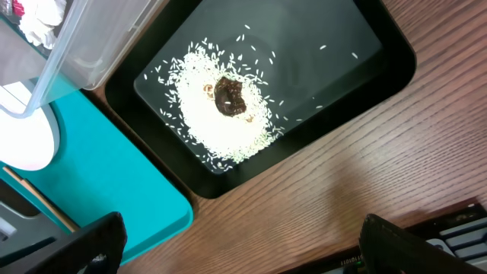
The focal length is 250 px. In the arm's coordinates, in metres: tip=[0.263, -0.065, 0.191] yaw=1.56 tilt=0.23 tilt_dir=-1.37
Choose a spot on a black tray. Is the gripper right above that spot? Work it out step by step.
Black tray: at (367, 82)
Spot straight below the gripper: (284, 86)
Error right in the image ≈ 0.082 m
Error up in the image ≈ 0.010 m
Image right, in the arm's axes = (cos(yaw), sin(yaw)) = (cos(1.56), sin(1.56)) = (0.011, 1.000)
Image up, in the arm's axes = (-sin(yaw), cos(yaw)) = (-1.000, 0.011)
Move = error right × image right + error up × image up = 0.082 × (0.011, 1.000) + 0.010 × (-1.000, 0.011) = (-0.009, 0.082) m
New position = tip + move = (0.263, -0.065) + (-0.009, 0.082) = (0.254, 0.017) m
Distance to move = √((-0.009)² + 0.082²) = 0.082 m
Lined up (within 0.02 m)? 0.082 ≥ 0.02, so no
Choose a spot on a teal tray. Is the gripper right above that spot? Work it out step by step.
Teal tray: at (100, 179)
Spot straight below the gripper: (284, 86)
Error right in the image ≈ -0.289 m
Error up in the image ≈ -0.176 m
Image right, in the arm's axes = (cos(yaw), sin(yaw)) = (cos(1.56), sin(1.56)) = (0.011, 1.000)
Image up, in the arm's axes = (-sin(yaw), cos(yaw)) = (-1.000, 0.011)
Move = error right × image right + error up × image up = -0.289 × (0.011, 1.000) + (-0.176) × (-1.000, 0.011) = (0.173, -0.291) m
New position = tip + move = (0.263, -0.065) + (0.173, -0.291) = (0.436, -0.356) m
Distance to move = √(0.173² + (-0.291)²) = 0.339 m
Lined up (within 0.02 m)? 0.339 ≥ 0.02, so no
